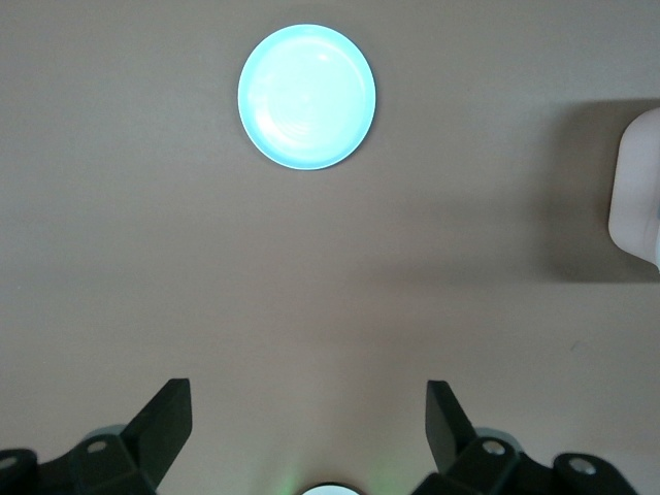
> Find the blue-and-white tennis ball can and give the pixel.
This photo doesn't show any blue-and-white tennis ball can.
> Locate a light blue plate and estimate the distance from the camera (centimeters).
(306, 95), 54 centimetres
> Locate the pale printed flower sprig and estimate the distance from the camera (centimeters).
The camera can't see the pale printed flower sprig from here.
